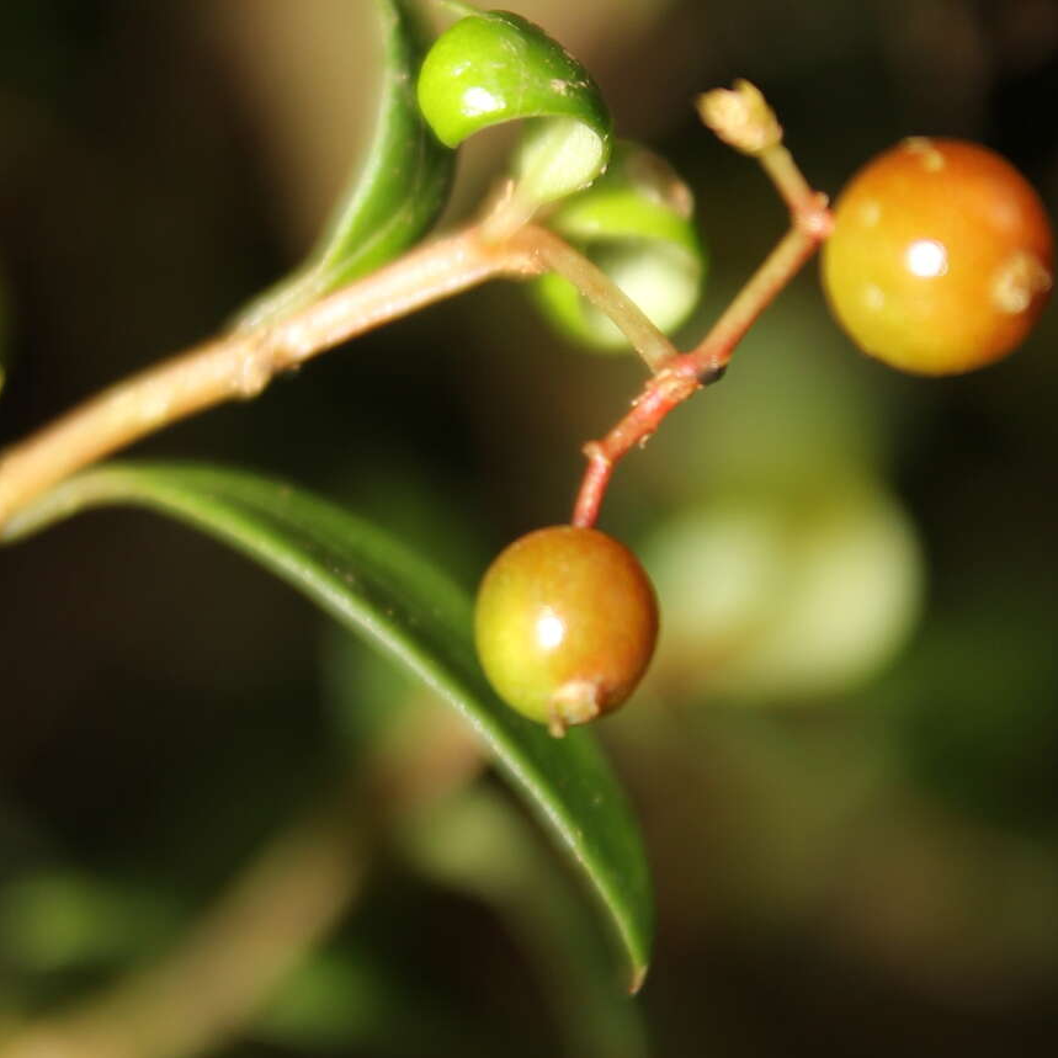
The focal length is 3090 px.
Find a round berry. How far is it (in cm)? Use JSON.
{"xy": [937, 256], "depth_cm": 8.8}
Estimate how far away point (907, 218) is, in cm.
8.9
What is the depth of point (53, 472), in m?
0.10
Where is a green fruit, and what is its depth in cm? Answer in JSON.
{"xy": [564, 625], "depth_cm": 8.8}
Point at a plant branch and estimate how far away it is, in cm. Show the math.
Position in the image: (749, 302)
Opposite edges: (588, 529), (779, 125)
Apparent size = √((779 − 588)² + (529 − 125)²) = 447 px
Actual size ≈ 1.3 cm
Depth = focal length × actual size / apparent size = 3090 × 1.3 / 447 = 9.0 cm
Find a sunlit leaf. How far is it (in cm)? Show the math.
Position in the image: (408, 639)
Opposite edges: (141, 463), (650, 887)
Apparent size = √((650 − 141)² + (887 − 463)²) = 662 px
Actual size ≈ 2.1 cm
Depth = focal length × actual size / apparent size = 3090 × 2.1 / 662 = 9.8 cm
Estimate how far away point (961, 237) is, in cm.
8.8
